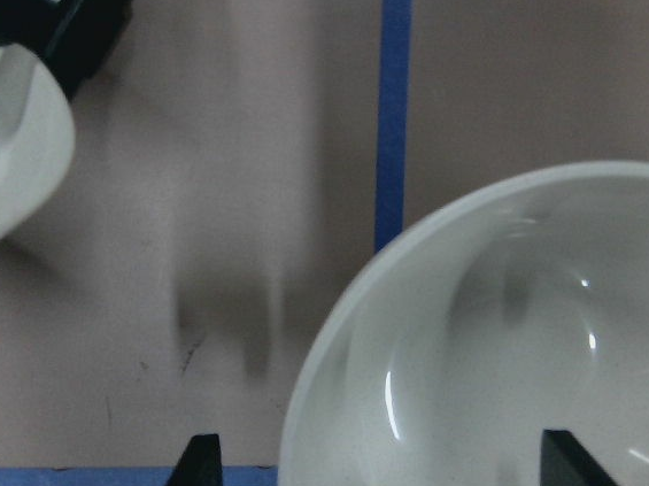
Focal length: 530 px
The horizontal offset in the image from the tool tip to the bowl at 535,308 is 0.061 meters to the right.
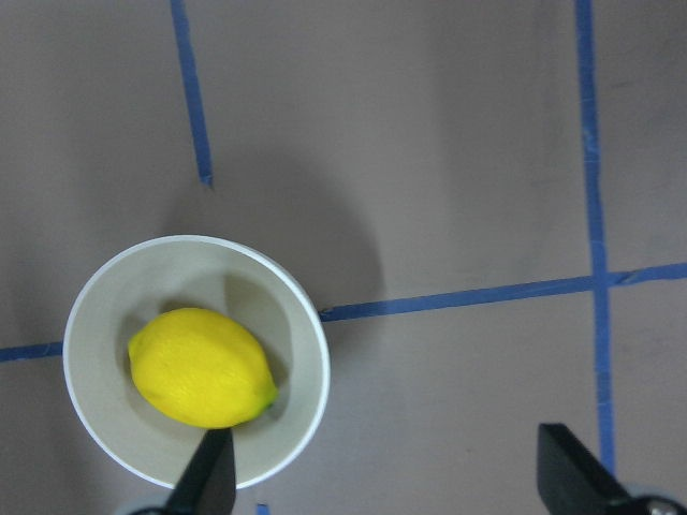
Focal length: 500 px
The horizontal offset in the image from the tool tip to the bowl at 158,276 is 0.131 meters to the left.
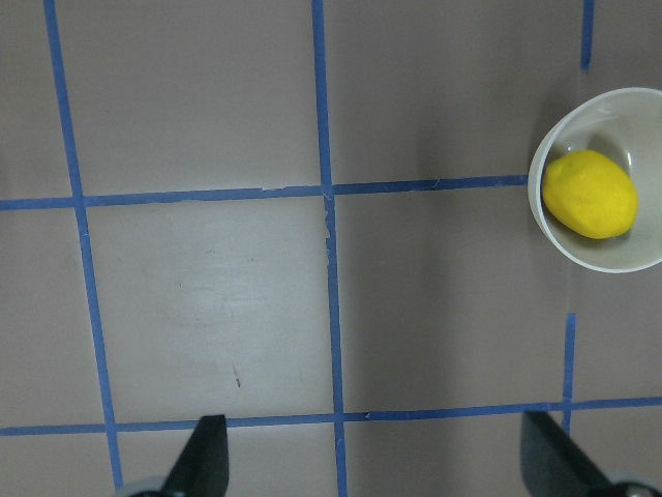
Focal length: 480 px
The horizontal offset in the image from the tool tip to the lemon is 0.201 meters to the right.
